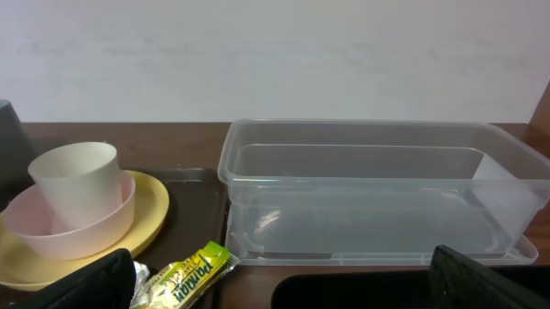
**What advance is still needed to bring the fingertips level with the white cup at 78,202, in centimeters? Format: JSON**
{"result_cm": 16.8}

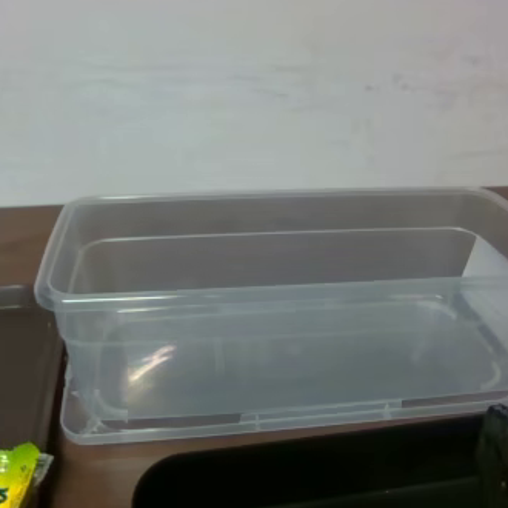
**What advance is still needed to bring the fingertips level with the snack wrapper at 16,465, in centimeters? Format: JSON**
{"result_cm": 11.6}

